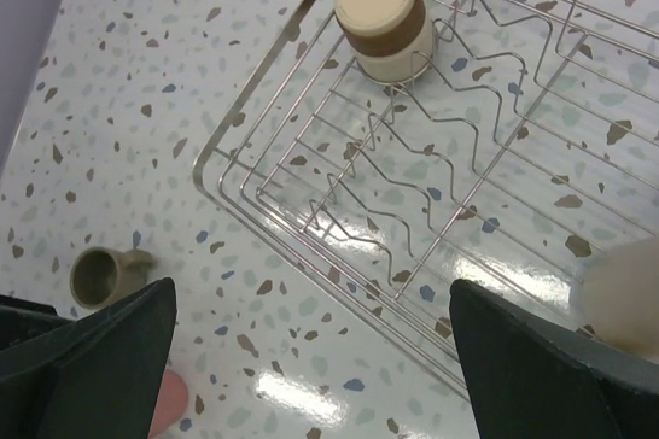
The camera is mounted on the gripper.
A gripper heading camera-left to come level with the beige tumbler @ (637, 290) halts here. Which error is this, overshot or stopped short? overshot
Swiping the beige tumbler toward the gripper: right or left, from the camera's view? left
